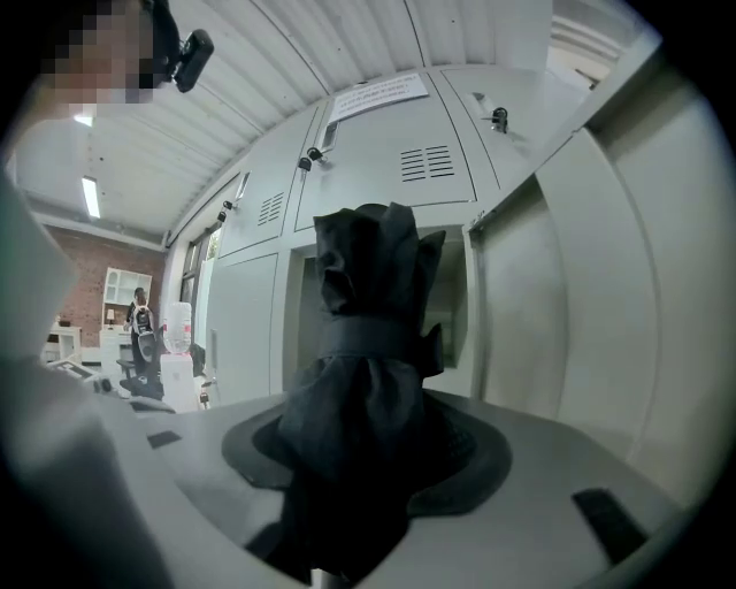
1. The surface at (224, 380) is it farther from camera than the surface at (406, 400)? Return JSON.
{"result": true}
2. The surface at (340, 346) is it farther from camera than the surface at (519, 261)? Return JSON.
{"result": false}
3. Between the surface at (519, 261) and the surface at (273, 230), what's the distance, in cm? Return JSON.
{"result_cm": 35.0}
